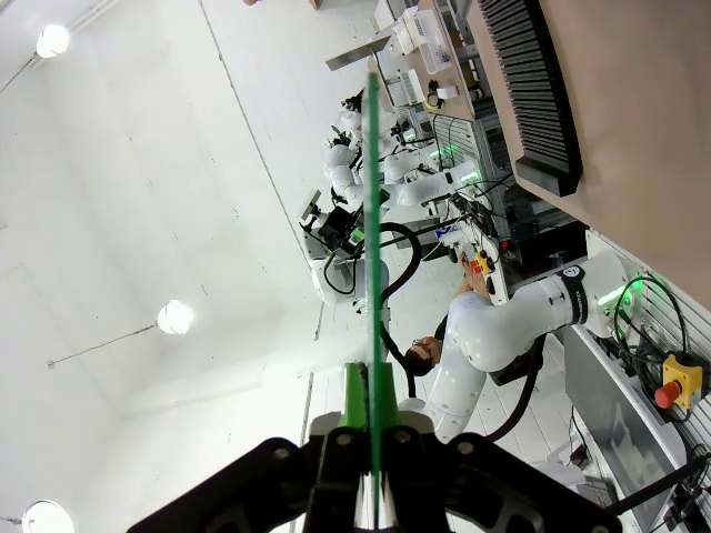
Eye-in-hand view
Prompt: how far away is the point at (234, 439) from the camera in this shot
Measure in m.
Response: Roughly 3.73 meters.

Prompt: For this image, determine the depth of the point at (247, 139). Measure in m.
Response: Roughly 4.51 meters.

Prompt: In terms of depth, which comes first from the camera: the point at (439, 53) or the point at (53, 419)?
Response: The point at (439, 53).

